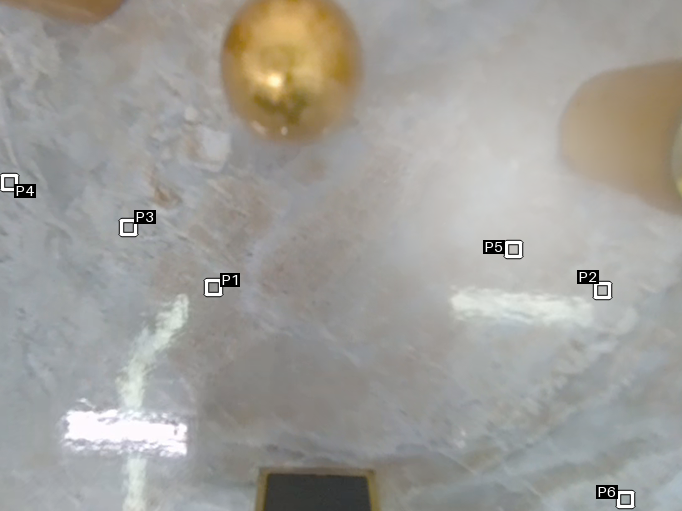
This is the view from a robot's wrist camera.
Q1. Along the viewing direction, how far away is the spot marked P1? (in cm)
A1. 10.3

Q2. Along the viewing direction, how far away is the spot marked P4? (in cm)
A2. 9.7

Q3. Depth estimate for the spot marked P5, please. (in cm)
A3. 10.4

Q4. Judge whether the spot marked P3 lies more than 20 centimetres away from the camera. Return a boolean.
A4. false

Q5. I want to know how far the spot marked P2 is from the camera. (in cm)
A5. 10.6

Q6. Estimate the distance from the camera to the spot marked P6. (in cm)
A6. 11.6

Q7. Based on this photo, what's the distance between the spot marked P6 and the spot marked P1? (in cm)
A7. 8.9

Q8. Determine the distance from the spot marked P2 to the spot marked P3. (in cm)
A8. 8.7

